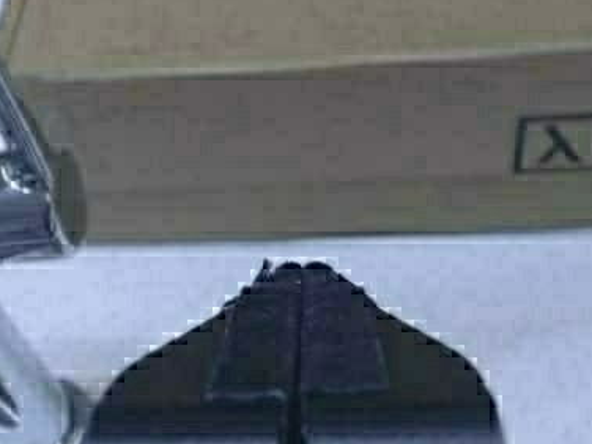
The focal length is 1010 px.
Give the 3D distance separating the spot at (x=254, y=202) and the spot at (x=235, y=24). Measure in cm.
9.7
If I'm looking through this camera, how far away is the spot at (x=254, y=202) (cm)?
49.9
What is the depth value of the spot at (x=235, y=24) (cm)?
43.9
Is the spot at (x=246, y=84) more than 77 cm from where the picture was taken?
No
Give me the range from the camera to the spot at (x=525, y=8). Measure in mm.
422
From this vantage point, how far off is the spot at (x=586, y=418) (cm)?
45.1
